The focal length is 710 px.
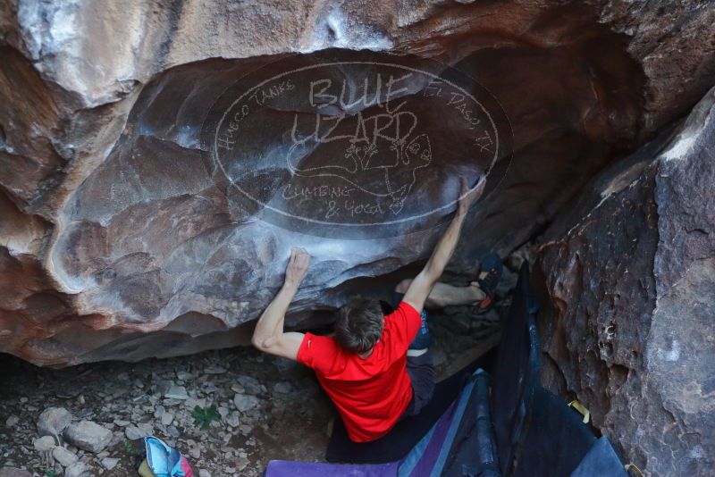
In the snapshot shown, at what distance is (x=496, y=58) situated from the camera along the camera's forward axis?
2109 millimetres

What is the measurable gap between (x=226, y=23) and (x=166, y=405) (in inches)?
69.0

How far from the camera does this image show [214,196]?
214 centimetres

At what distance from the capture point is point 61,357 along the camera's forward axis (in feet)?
7.68

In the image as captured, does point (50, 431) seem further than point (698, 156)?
Yes

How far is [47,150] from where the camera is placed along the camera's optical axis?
1.57m

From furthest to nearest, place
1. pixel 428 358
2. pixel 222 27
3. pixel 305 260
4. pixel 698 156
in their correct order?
pixel 428 358
pixel 305 260
pixel 698 156
pixel 222 27

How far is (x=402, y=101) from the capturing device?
2.12m

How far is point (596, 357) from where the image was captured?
210 cm

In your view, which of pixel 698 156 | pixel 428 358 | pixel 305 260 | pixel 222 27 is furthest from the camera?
pixel 428 358

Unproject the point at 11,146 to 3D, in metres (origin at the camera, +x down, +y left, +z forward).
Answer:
(-0.20, 0.77, 1.58)

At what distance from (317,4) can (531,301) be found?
4.52ft

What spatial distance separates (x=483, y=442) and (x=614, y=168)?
1.03 meters

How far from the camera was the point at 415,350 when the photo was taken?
2957 millimetres

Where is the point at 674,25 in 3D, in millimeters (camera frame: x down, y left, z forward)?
(-584, -867, 1943)

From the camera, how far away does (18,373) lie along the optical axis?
111 inches

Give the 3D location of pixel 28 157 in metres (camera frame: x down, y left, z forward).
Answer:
(-0.18, 0.74, 1.59)

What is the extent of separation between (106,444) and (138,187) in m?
1.15

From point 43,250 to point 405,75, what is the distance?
41.9 inches

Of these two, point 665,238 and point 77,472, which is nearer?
point 665,238

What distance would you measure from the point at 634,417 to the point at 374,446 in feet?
3.84

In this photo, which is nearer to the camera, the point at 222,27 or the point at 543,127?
the point at 222,27

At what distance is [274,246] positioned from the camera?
95.7 inches
